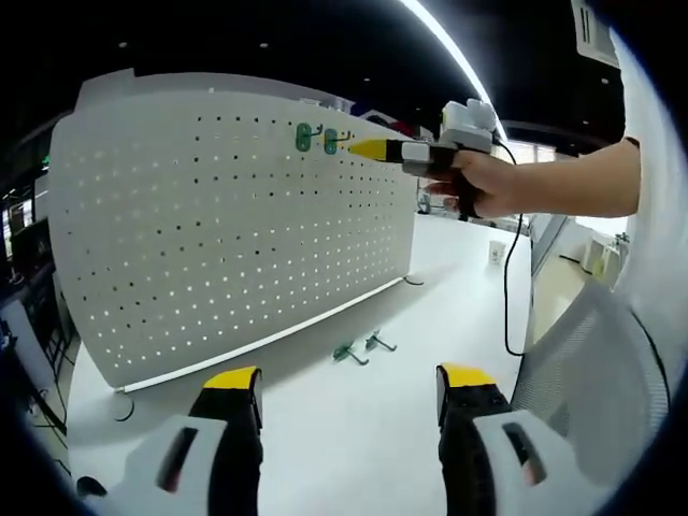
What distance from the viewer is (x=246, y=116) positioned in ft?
0.733

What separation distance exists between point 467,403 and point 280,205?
305 millimetres

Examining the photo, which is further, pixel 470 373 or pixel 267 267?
pixel 267 267

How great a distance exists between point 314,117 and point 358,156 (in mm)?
115

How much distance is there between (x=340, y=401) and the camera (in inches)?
9.64

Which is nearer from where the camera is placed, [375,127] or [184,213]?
[184,213]

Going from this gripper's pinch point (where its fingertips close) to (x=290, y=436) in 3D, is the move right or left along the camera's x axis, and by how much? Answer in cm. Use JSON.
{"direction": "left", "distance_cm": 6.0}

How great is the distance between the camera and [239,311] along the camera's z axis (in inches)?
11.63

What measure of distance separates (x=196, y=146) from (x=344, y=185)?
9.78 inches

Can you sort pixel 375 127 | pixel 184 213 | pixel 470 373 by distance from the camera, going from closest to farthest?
pixel 470 373 < pixel 184 213 < pixel 375 127

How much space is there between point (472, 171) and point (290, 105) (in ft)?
0.846

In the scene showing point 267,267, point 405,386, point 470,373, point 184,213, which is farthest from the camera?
point 267,267

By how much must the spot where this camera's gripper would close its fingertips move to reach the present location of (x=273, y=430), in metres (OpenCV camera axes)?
(-0.080, 0.137, 0.070)

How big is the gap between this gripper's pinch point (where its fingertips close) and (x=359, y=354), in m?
0.228

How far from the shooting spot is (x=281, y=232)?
0.314m

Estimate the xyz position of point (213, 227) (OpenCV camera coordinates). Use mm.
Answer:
(-164, -44, 242)

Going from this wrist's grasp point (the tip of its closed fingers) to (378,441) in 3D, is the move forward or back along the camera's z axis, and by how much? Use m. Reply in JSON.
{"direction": "forward", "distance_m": 0.065}

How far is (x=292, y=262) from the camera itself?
34.4cm

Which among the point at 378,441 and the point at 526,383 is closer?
the point at 378,441

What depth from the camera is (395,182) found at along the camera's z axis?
47.7 cm

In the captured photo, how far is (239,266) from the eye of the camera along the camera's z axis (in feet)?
0.920

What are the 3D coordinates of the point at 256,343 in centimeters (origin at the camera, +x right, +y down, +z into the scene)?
(-14.6, 12.8, 32.8)

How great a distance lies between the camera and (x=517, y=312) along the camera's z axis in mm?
430

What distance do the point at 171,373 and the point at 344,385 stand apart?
25.9 centimetres

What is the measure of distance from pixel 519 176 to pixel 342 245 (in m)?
0.310

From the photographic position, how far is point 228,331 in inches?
11.35

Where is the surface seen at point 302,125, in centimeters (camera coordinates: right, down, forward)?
(-6.6, -20.2, 28.4)
